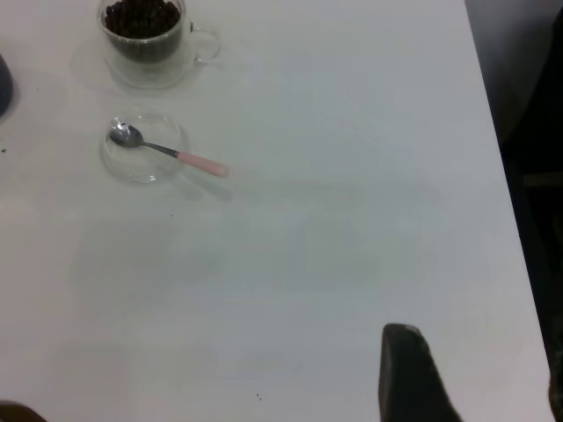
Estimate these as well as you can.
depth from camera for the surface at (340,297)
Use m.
Close to 0.486 m.
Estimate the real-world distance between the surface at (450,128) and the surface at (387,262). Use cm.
Roughly 18.1 cm.
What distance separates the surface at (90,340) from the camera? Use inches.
Maybe 17.9 in.
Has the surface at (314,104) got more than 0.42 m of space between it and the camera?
Yes.
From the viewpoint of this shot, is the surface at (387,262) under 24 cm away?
No.
